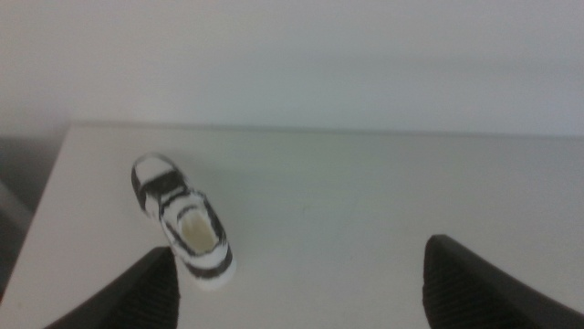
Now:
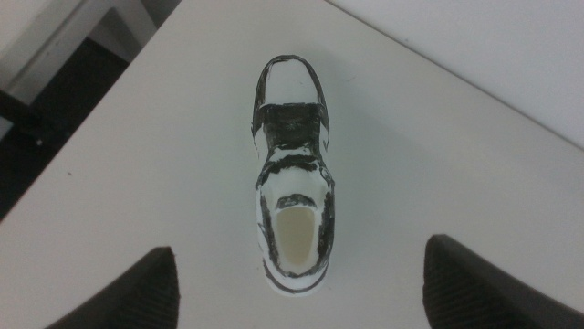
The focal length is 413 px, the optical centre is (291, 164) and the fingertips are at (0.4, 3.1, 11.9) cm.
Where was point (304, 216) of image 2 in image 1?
[196, 218]
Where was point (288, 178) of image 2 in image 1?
[176, 203]
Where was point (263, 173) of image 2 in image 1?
[160, 212]
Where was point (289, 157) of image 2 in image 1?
[172, 196]
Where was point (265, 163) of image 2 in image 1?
[159, 208]
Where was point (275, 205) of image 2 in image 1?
[176, 222]
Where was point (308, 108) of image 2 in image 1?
[170, 173]
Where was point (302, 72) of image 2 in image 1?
[157, 160]
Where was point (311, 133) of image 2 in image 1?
[179, 182]
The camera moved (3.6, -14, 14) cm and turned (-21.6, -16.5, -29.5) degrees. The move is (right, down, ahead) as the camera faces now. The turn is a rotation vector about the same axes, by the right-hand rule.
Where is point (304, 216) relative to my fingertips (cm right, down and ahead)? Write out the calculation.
Same point in image 1: (196, 218)
Lens distortion: small
Corrected for the turn = (196, 218) rotated by (21.6, 16.5, 29.5) degrees = (338, 42)
Shift in y = 42 - 216 = -174 px
Pixels from centre = 42 - 164 = -122 px
Depth = (focal length × move down - pixels from centre × move ahead) / shift = (413 × (-14) - (-122) × 14) / (-174) = (-5782 - (-1708)) / (-174) = -4074 / (-174) = 23.4 cm
Right of the camera = (x - centre x) × depth / focal length = (304 - 291) × 23.4 / 413 = 0.7 cm
Down from the camera = (y - centre y) × depth / focal length = (216 - 164) × 23.4 / 413 = 2.9 cm
Offset = (right, down, depth) - fingertips = (0.7, 2.9, 23.4) - (0.4, 3.1, 11.9) = (0.3, -0.2, 11.5) cm
Between the fingers? no
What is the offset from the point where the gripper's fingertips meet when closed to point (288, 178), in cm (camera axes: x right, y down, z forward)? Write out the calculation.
Same point in image 1: (176, 203)
Lens distortion: small
Corrected for the turn = (176, 203) rotated by (21.6, 16.5, 29.5) degrees = (327, 18)
Shift in y = 18 - 178 = -160 px
Pixels from centre = 18 - 164 = -146 px
Depth = (focal length × move down - pixels from centre × move ahead) / shift = (413 × (-14) - (-146) × 14) / (-160) = (-5782 - (-2044)) / (-160) = -3738 / (-160) = 23.4 cm
Right of the camera = (x - centre x) × depth / focal length = (288 - 291) × 23.4 / 413 = -0.2 cm
Down from the camera = (y - centre y) × depth / focal length = (178 - 164) × 23.4 / 413 = 0.8 cm
Offset = (right, down, depth) - fingertips = (-0.2, 0.8, 23.4) - (0.4, 3.1, 11.9) = (-0.6, -2.3, 11.5) cm
Between the fingers? no
